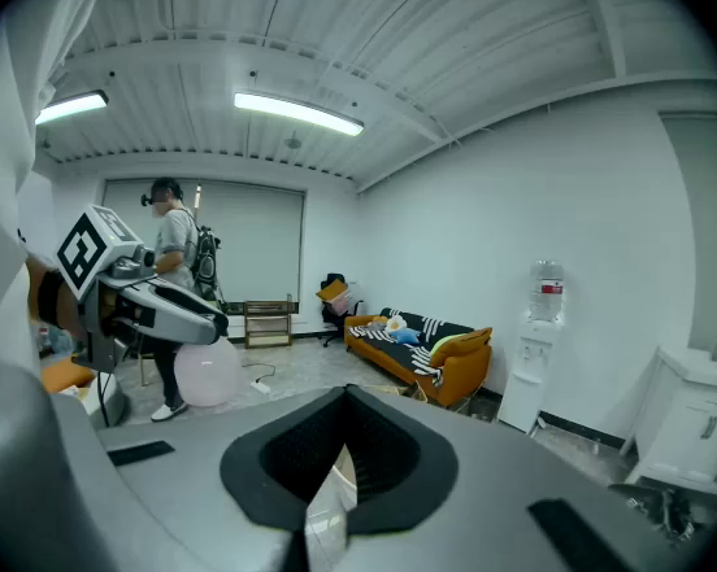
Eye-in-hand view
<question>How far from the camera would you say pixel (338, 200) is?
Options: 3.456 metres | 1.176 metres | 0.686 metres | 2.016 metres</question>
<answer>3.456 metres</answer>
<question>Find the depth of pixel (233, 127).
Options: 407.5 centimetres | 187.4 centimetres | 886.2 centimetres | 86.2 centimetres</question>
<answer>187.4 centimetres</answer>
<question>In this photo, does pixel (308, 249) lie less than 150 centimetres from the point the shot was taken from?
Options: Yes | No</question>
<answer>No</answer>
